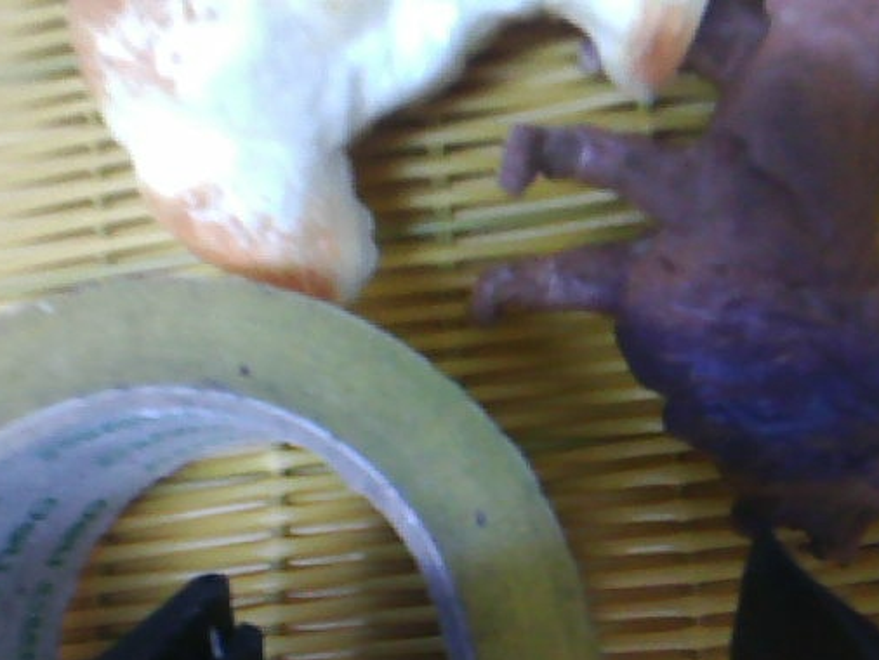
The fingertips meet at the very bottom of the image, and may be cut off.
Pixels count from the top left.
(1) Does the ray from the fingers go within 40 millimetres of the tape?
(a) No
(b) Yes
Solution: (a) No
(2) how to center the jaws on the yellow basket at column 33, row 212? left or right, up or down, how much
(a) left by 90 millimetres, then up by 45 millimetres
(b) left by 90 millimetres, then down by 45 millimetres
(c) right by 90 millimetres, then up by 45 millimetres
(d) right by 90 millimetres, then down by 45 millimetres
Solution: (a) left by 90 millimetres, then up by 45 millimetres
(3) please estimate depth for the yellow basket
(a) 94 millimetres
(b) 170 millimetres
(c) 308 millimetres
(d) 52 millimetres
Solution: (b) 170 millimetres
